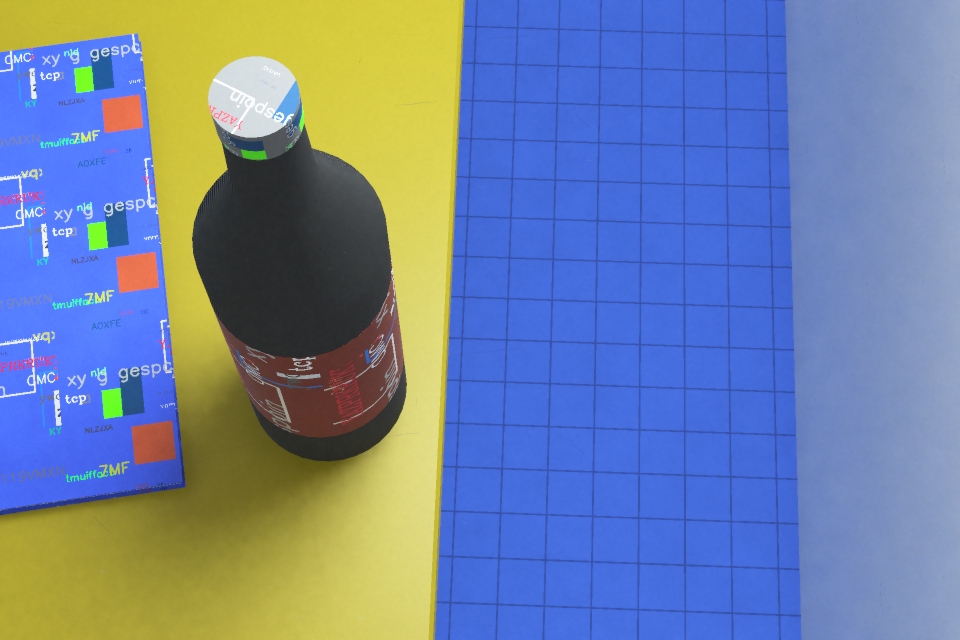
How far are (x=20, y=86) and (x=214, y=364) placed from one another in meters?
0.183

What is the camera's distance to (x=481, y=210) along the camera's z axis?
6.350 feet

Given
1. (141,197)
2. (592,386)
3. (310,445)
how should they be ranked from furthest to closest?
1. (592,386)
2. (141,197)
3. (310,445)

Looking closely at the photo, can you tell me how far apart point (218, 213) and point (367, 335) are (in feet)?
0.312

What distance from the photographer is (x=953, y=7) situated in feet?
4.070

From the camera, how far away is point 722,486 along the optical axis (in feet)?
5.989

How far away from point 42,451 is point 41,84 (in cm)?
19.7

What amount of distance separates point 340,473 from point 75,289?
161 mm

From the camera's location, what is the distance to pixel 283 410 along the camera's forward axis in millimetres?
784

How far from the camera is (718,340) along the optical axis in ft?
6.174

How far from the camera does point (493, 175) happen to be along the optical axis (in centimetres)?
195.0

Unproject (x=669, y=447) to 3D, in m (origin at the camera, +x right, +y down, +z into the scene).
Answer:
(0.197, 0.132, 1.840)

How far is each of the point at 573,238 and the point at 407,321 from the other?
41.71 inches

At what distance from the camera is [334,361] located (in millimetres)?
724

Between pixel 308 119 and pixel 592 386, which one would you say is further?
pixel 592 386

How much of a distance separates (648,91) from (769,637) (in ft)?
2.034

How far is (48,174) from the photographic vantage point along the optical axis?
895mm

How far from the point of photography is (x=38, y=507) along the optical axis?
0.843 metres

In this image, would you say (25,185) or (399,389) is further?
(25,185)

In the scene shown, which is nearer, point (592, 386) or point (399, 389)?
point (399, 389)

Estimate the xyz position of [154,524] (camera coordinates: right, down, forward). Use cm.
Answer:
(-15.4, 9.7, 84.1)

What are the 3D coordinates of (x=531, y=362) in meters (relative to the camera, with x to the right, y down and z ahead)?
(0.054, 0.045, 1.874)

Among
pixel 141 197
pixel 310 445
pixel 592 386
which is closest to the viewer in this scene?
pixel 310 445
